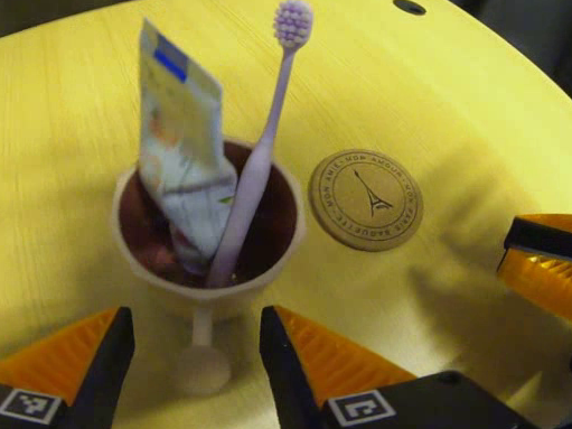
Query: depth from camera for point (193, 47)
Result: About 31.7 cm.
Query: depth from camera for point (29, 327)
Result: About 18.0 cm.
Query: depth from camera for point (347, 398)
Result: About 8.7 cm.
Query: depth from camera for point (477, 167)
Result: About 31.5 cm.
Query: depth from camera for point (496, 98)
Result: About 37.6 cm.
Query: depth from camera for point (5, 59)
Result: About 26.5 cm.
